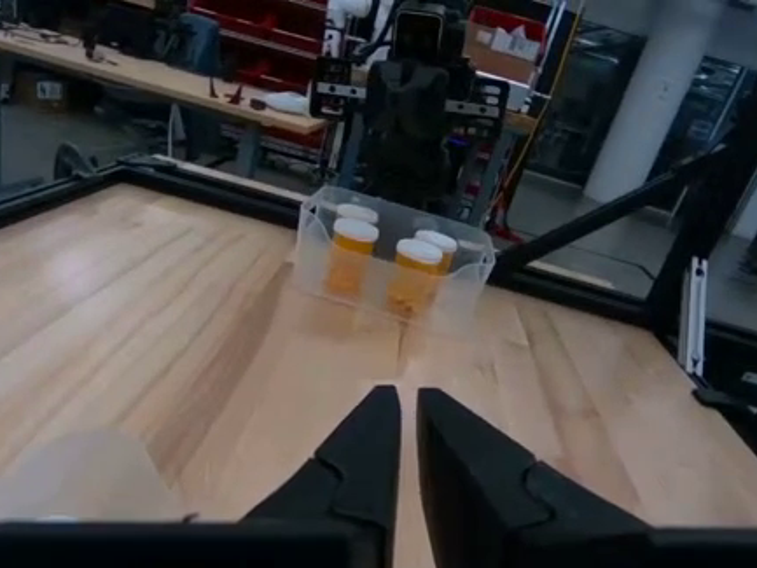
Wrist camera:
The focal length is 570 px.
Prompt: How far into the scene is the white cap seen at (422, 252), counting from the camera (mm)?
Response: About 546 millimetres from the camera.

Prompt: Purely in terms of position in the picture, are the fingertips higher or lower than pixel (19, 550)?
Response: The fingertips are higher in the picture.

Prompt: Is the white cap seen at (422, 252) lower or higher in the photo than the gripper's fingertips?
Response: The white cap seen at (422, 252) is higher in the photo.

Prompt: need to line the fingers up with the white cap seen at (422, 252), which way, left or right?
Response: For the white cap seen at (422, 252), it's right.

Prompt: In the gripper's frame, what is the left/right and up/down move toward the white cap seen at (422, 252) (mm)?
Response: The gripper should go 46 millimetres right and 68 millimetres down.

